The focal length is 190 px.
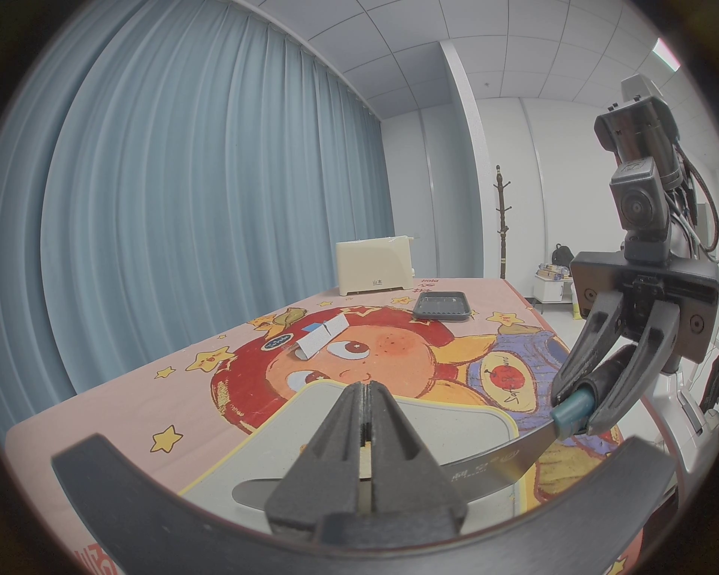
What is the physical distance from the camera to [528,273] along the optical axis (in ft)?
6.721

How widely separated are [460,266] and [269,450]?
2858 millimetres

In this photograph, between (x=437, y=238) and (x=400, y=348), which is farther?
(x=437, y=238)

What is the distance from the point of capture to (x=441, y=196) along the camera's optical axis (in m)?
2.427

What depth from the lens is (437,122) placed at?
2162 millimetres

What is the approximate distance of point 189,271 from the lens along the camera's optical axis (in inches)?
25.76

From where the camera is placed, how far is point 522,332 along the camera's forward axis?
0.241m

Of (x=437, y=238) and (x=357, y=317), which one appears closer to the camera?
(x=357, y=317)

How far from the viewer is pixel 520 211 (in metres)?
1.927

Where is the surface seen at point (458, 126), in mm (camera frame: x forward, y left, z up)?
(2009, -1365, 2199)

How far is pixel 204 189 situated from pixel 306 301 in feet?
2.459

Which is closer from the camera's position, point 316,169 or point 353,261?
point 353,261

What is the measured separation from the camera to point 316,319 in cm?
41.0

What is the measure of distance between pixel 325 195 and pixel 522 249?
244.5 cm

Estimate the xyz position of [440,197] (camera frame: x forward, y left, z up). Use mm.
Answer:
(2439, -1128, 1244)

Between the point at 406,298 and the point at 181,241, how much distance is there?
35.08 inches

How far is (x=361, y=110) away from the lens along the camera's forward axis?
1992 mm
